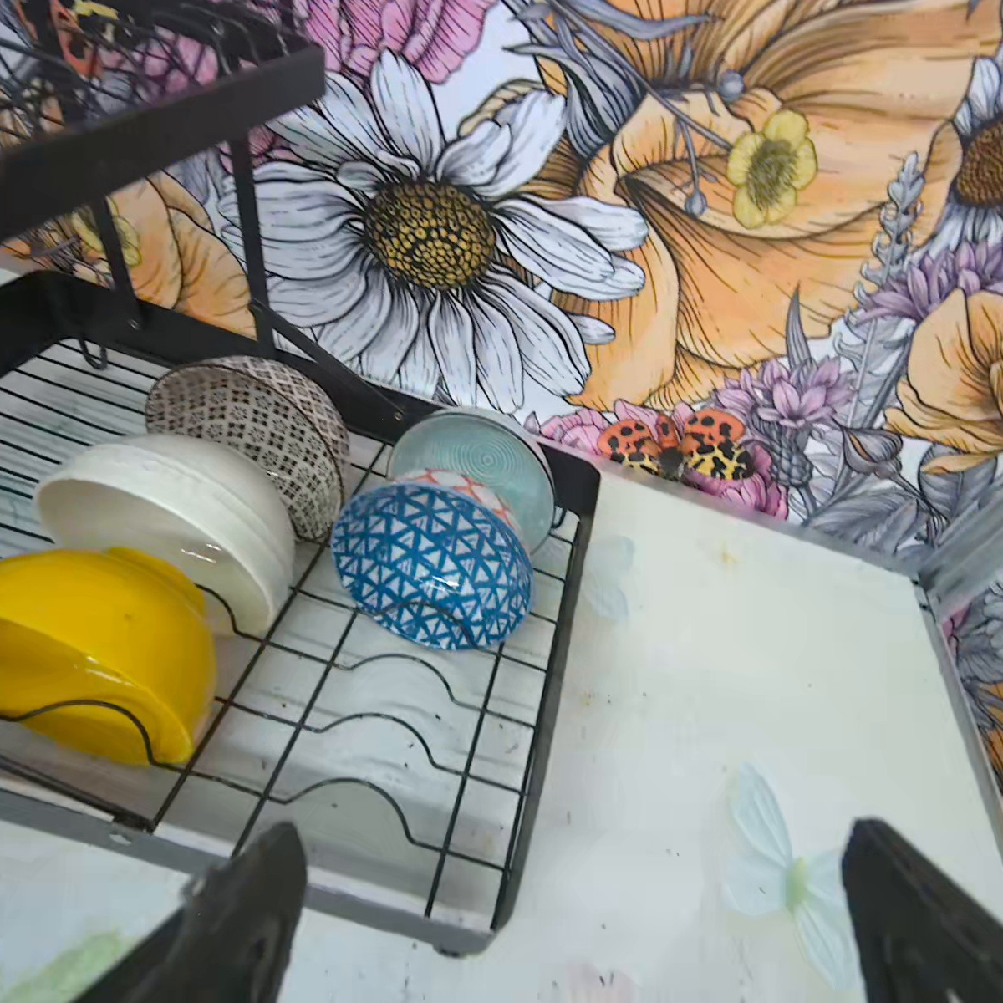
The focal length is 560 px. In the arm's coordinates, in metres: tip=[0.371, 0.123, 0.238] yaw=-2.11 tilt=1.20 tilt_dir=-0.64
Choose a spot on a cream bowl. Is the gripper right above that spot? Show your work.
Cream bowl: pixel (166, 496)
Spot straight below the gripper: (441, 988)
Offset right in the image ~ -0.151 m
Offset up in the image ~ 0.151 m
Image right, in the arm's axes = (cos(yaw), sin(yaw)) = (cos(-2.11), sin(-2.11)) = (-0.513, -0.858)
Image up, in the arm's axes = (-sin(yaw), cos(yaw)) = (0.858, -0.513)
Move = offset right * image right + offset up * image up = -0.151 * (-0.513, -0.858) + 0.151 * (0.858, -0.513) = (0.207, 0.052) m
New position = tip + move = (0.371, 0.123) + (0.207, 0.052) = (0.578, 0.175) m
Length of the move = sqrt(0.207**2 + 0.052**2) = 0.213 m
Lined up (within 0.02 m)? 0.213 >= 0.02, so no
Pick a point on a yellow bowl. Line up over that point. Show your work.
Yellow bowl: pixel (49, 628)
Spot straight below the gripper: (441, 988)
Offset right in the image ~ -0.165 m
Offset up in the image ~ 0.089 m
Image right, in the arm's axes = (cos(yaw), sin(yaw)) = (cos(-2.11), sin(-2.11)) = (-0.513, -0.858)
Image up, in the arm's axes = (-sin(yaw), cos(yaw)) = (0.858, -0.513)
Move = offset right * image right + offset up * image up = -0.165 * (-0.513, -0.858) + 0.089 * (0.858, -0.513) = (0.161, 0.096) m
New position = tip + move = (0.371, 0.123) + (0.161, 0.096) = (0.532, 0.219) m
Length of the move = sqrt(0.161**2 + 0.096**2) = 0.187 m
Lined up before the move (within 0.02 m)? 0.187 >= 0.02, so no
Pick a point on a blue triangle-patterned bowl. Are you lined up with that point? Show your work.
Blue triangle-patterned bowl: pixel (434, 566)
Spot straight below the gripper: (441, 988)
Offset right in the image ~ -0.036 m
Offset up in the image ~ 0.175 m
Image right, in the arm's axes = (cos(yaw), sin(yaw)) = (cos(-2.11), sin(-2.11)) = (-0.513, -0.858)
Image up, in the arm's axes = (-sin(yaw), cos(yaw)) = (0.858, -0.513)
Move = offset right * image right + offset up * image up = -0.036 * (-0.513, -0.858) + 0.175 * (0.858, -0.513) = (0.169, -0.059) m
New position = tip + move = (0.371, 0.123) + (0.169, -0.059) = (0.540, 0.064) m
Length of the move = sqrt(0.169**2 + (-0.059)**2) = 0.179 m
Lined up (within 0.02 m)? 0.179 >= 0.02, so no
